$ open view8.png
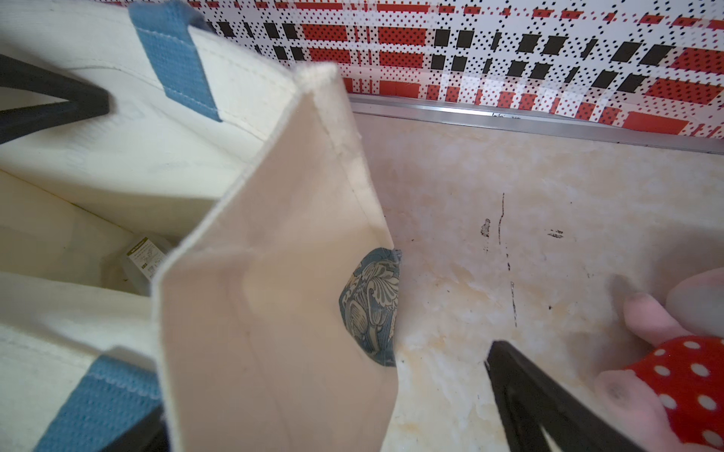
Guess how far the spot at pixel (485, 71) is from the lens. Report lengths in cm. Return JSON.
{"result_cm": 35.3}
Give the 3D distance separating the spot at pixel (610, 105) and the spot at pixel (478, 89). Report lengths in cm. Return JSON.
{"result_cm": 17.1}
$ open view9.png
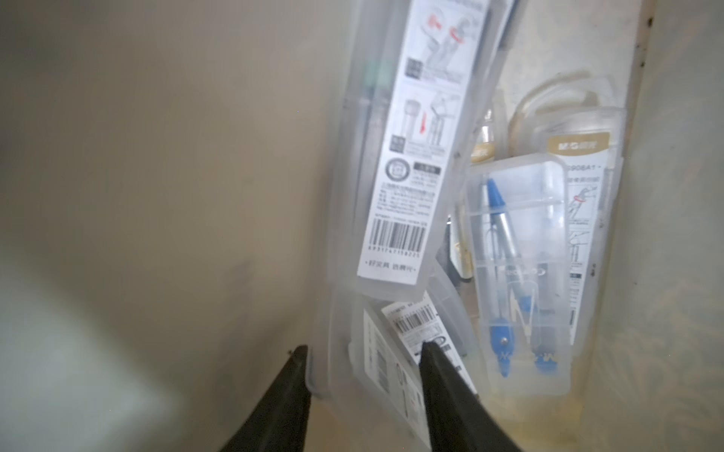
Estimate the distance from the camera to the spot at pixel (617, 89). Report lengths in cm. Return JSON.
{"result_cm": 12.3}
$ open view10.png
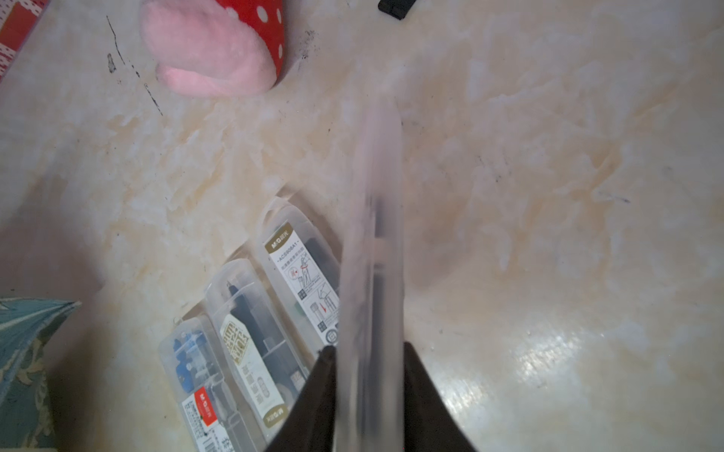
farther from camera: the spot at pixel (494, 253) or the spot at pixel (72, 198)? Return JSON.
{"result": "spot at pixel (72, 198)"}
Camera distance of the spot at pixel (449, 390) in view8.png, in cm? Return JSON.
{"result_cm": 24.2}
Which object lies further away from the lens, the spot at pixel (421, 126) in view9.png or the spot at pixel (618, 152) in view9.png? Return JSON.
{"result": "spot at pixel (618, 152) in view9.png"}
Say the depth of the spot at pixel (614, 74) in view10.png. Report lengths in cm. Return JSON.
{"result_cm": 13.5}
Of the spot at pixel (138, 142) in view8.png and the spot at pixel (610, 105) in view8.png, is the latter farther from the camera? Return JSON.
{"result": true}
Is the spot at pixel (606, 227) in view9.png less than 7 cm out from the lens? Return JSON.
{"result": false}
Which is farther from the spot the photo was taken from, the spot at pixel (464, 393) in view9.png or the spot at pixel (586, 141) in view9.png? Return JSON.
{"result": "spot at pixel (586, 141) in view9.png"}
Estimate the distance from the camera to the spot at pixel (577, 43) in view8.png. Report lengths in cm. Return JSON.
{"result_cm": 30.1}
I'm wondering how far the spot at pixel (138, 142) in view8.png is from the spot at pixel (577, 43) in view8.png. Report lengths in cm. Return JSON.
{"result_cm": 45.3}
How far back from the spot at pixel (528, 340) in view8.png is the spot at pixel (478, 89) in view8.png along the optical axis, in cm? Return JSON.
{"result_cm": 11.9}
